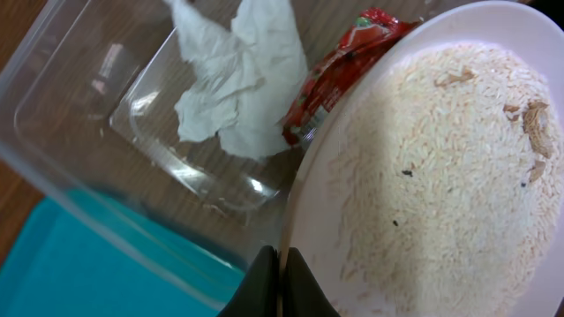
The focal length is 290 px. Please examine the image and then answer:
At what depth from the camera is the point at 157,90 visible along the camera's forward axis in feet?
0.80

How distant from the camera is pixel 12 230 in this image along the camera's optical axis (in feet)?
0.85

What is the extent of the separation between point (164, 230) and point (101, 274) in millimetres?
76

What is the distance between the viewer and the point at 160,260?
0.869ft

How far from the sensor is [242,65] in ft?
0.68

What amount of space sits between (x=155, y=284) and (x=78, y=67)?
20.7 centimetres

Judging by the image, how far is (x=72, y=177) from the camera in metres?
0.25

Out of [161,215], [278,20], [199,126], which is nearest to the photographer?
[278,20]

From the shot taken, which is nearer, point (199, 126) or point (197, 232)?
point (199, 126)

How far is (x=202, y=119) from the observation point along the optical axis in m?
0.23

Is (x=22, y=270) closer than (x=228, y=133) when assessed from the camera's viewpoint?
No

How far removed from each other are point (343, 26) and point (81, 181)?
26.8cm

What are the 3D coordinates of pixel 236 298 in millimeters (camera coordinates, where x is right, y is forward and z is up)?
(-10, 62, -30)

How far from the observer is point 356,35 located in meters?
0.22

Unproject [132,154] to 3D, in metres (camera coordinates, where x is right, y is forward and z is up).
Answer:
(-0.133, 0.252, 0.003)

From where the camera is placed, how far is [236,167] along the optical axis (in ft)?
0.84

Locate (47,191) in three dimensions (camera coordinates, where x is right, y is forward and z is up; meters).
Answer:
(-0.213, 0.255, -0.030)

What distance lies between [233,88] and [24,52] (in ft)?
0.62

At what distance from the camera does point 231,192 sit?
258mm

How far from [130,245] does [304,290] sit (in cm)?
25.2

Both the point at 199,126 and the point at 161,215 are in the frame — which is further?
the point at 161,215

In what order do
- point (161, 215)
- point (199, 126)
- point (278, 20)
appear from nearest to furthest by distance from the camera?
point (278, 20) < point (199, 126) < point (161, 215)

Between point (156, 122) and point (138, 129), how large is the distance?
0.02 meters
